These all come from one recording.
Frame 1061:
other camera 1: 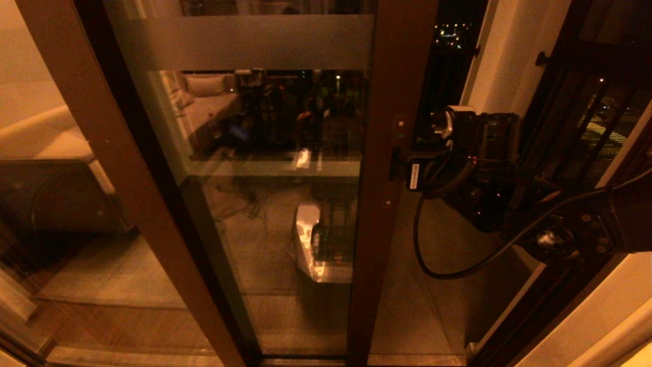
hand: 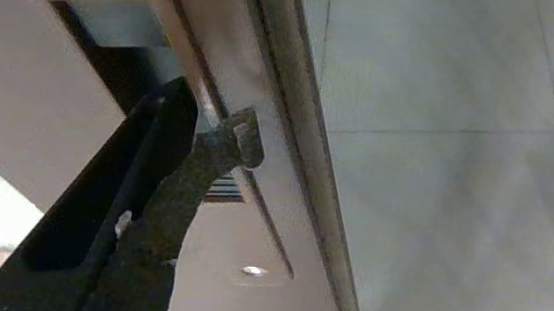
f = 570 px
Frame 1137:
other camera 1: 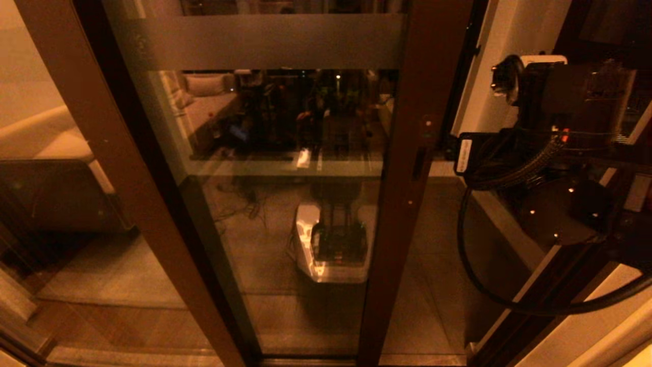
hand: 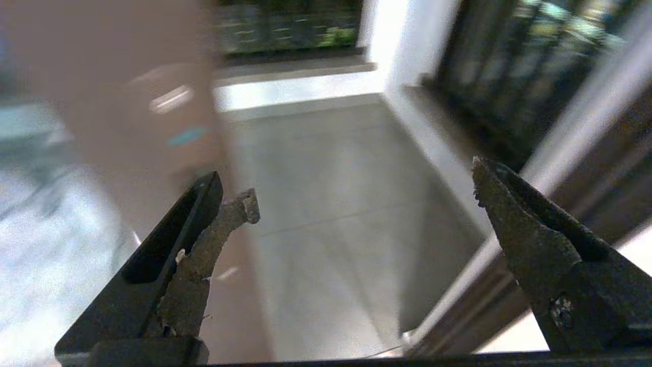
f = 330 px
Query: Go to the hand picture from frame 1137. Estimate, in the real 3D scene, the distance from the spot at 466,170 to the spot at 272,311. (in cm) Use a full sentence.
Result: The real-world distance between the spot at 466,170 and the spot at 272,311 is approximately 101 cm.
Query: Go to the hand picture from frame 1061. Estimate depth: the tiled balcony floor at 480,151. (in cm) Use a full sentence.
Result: The image puts the tiled balcony floor at 480,151 at a depth of 124 cm.
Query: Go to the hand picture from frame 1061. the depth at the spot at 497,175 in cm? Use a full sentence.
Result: Looking through the camera, the spot at 497,175 is about 121 cm away.
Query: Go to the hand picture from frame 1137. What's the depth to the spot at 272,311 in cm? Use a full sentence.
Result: The spot at 272,311 lies at roughly 121 cm from the camera.
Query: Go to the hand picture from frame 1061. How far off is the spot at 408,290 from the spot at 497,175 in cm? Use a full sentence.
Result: Measured point to point, the spot at 497,175 and the spot at 408,290 are 32 cm apart.
